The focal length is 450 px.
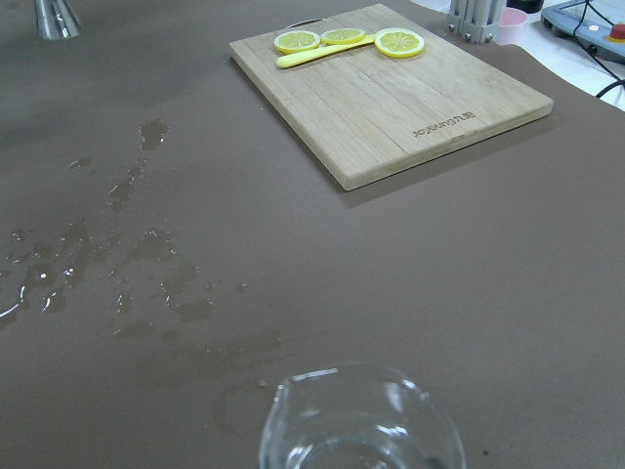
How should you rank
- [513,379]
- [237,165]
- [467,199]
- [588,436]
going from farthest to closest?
[237,165]
[467,199]
[513,379]
[588,436]

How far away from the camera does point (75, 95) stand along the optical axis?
56.4 centimetres

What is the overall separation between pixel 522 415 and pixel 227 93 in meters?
0.453

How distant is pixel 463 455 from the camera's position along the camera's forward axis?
245 mm

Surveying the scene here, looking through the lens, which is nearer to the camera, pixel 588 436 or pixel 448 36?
pixel 588 436

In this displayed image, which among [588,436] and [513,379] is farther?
[513,379]

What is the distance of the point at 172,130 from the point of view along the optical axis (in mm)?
493

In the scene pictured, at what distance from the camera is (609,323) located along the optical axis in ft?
0.966

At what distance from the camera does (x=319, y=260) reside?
0.349 metres

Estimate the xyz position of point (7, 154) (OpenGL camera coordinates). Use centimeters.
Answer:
(-32.7, 8.3, -48.0)

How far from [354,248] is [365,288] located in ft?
0.131

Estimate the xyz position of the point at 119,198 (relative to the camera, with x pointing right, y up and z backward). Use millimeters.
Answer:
(-179, 32, -417)

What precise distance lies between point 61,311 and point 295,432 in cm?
19.9

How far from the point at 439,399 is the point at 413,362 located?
0.089ft

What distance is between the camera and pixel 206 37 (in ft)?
2.178

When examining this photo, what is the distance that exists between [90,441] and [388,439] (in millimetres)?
173

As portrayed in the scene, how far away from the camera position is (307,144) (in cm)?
44.8

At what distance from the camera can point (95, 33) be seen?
704 millimetres

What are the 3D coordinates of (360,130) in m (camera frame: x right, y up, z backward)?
(0.046, 0.100, -0.438)

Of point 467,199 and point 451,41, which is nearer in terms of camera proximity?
point 467,199

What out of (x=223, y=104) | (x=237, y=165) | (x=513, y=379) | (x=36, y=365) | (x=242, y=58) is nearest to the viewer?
(x=513, y=379)

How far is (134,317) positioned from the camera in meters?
0.324

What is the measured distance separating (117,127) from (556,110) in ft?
1.551
